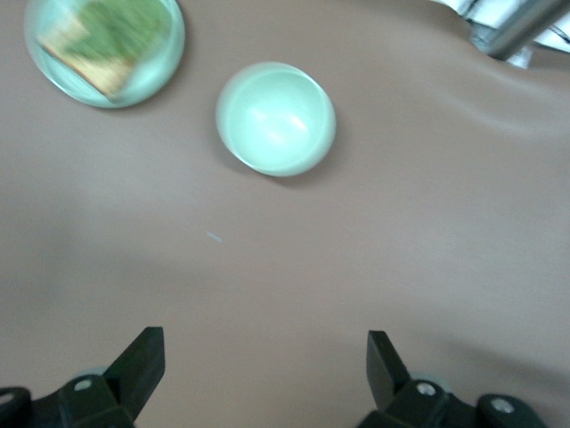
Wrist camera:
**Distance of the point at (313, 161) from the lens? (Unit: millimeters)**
About 432 millimeters from the camera.

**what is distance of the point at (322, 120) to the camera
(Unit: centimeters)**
It's 43.6 centimeters away.

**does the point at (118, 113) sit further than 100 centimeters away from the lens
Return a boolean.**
False

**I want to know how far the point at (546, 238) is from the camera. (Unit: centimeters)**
It's about 47.0 centimeters away.

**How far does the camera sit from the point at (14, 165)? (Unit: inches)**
I'd say 18.6 inches.

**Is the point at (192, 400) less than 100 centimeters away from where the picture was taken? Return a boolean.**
True

